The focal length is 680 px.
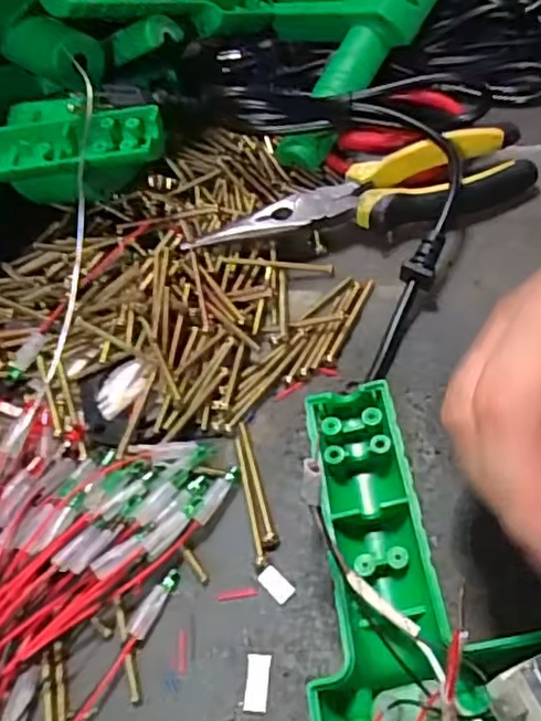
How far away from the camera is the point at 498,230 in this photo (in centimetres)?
35.3

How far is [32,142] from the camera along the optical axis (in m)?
0.384

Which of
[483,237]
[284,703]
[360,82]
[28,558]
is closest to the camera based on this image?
[284,703]

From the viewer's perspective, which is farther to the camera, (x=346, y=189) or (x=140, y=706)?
(x=346, y=189)

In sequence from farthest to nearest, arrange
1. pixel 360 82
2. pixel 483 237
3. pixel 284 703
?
pixel 360 82 → pixel 483 237 → pixel 284 703

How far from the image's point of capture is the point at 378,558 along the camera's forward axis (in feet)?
0.766

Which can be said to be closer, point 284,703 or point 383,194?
point 284,703

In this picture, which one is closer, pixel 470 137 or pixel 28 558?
pixel 28 558

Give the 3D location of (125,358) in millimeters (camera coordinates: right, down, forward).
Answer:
(-66, -2, 336)

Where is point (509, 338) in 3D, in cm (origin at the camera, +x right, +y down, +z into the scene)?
(6.9, -0.7, 18.5)

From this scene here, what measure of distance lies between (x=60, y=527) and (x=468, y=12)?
0.409 metres

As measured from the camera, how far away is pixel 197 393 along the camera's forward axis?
1.023 feet

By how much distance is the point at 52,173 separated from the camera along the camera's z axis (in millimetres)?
369

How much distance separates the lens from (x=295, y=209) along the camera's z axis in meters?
0.363

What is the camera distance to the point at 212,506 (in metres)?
0.275

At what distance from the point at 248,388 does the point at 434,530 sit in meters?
0.108

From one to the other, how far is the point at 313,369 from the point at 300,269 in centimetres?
6.9

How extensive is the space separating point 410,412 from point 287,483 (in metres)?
0.058

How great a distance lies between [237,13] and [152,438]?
0.292 m

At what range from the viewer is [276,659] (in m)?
0.240

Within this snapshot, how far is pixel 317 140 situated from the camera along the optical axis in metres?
0.398

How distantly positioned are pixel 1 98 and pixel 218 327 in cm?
24.2

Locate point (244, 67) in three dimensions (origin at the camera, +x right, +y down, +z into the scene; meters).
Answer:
(-0.016, -0.214, 0.491)
